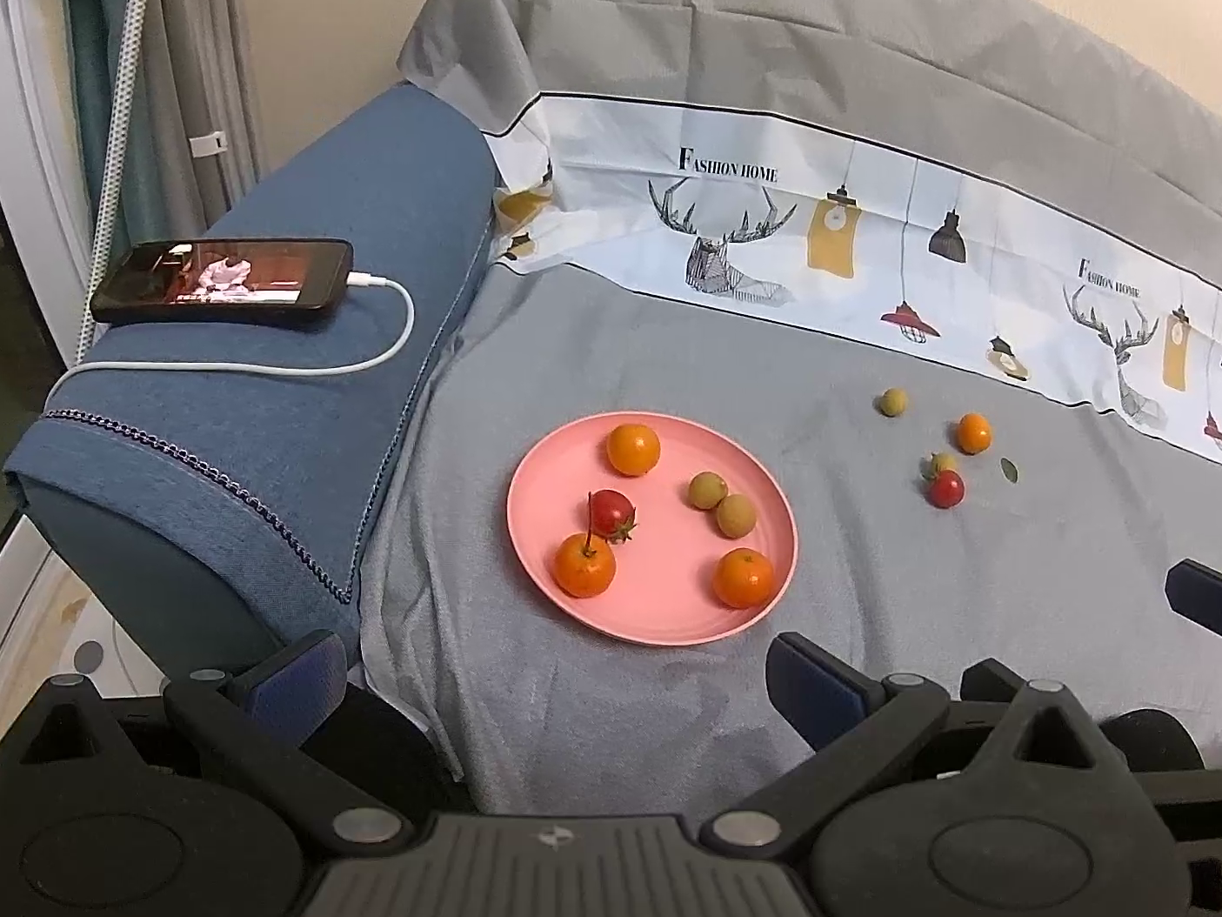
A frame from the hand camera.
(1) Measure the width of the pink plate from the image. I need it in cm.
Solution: 20.0 cm.
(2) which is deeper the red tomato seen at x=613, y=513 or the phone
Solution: The red tomato.
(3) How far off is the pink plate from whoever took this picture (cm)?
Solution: 41.2 cm.
